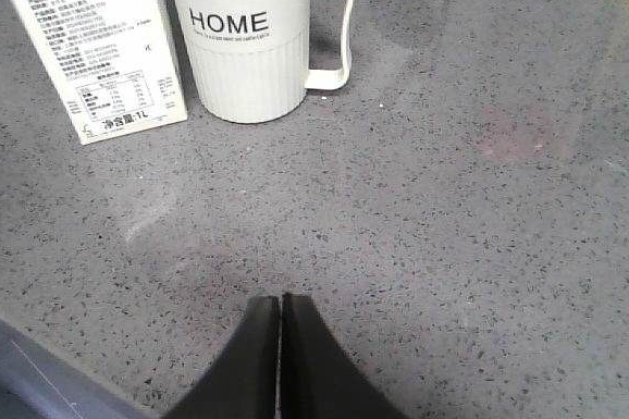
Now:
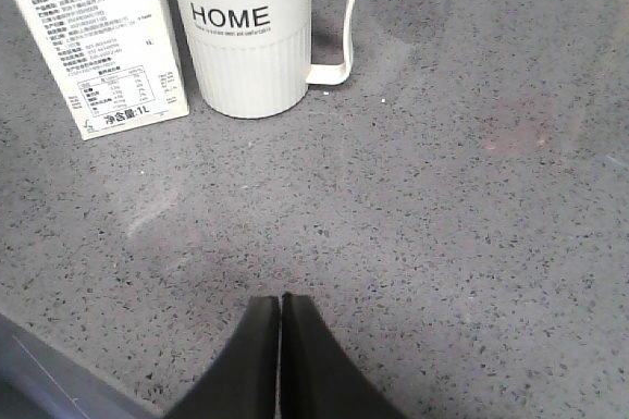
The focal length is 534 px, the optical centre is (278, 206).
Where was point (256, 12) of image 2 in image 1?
[254, 18]
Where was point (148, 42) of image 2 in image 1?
[147, 48]
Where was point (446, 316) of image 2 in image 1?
[445, 321]
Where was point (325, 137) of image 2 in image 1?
[324, 142]
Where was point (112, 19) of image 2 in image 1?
[111, 24]
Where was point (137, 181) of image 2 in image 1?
[136, 185]
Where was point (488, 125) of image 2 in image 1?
[485, 130]
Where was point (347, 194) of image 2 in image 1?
[346, 199]
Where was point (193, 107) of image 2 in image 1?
[191, 112]
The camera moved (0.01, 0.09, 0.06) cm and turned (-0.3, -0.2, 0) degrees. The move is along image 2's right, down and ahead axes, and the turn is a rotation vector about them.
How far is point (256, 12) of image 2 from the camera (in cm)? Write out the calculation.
In image 1: (254, 18)
Lens distortion: small
Without the rotation = (254, 18) rotated by (0.3, 0.2, 0) degrees = (256, 15)
Shift in y = 15 - 12 = 3 px, too small to triangulate
Estimated depth: about 29.2 cm
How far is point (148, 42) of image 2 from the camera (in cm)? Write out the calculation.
In image 1: (147, 48)
Lens distortion: small
Without the rotation = (147, 48) rotated by (0.3, 0.2, 0) degrees = (149, 45)
Shift in y = 45 - 42 = 3 px, too small to triangulate
Estimated depth: about 30.7 cm
